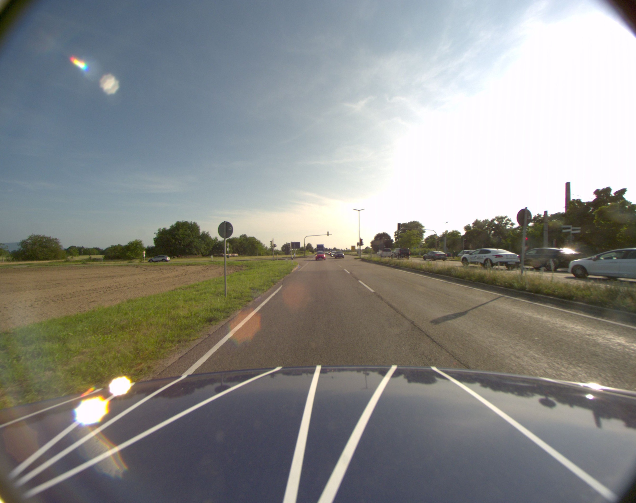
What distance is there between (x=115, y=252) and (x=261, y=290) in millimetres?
95224

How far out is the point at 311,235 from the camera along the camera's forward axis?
57.2 m

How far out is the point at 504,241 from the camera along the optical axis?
74485 mm

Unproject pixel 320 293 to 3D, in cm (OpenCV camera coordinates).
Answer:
(5, 153, 864)

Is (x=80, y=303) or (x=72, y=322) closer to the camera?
(x=72, y=322)

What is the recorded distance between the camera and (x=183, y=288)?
39.7 ft

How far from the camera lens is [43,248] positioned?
78578mm

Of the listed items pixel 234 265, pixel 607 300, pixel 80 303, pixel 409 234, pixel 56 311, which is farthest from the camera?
pixel 409 234

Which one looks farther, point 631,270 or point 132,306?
point 631,270

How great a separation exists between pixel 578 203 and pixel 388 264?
2471 centimetres

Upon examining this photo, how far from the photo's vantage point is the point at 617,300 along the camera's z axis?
4.96 meters

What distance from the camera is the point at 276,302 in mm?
7439

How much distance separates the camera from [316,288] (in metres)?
9.94

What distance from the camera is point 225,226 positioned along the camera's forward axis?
7753 millimetres

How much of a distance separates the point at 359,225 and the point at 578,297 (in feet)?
109

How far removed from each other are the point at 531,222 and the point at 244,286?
37.5ft

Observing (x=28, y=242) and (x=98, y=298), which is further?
(x=28, y=242)

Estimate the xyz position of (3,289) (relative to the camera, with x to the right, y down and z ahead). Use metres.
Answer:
(-20.68, 2.30, 14.63)

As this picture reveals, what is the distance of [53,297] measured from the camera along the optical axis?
36.2 ft

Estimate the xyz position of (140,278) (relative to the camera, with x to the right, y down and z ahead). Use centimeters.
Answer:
(-1524, 207, 1907)

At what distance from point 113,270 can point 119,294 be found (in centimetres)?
2341

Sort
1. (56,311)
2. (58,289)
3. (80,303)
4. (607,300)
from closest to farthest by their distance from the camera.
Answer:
(607,300) → (56,311) → (80,303) → (58,289)

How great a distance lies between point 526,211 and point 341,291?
6.76 meters
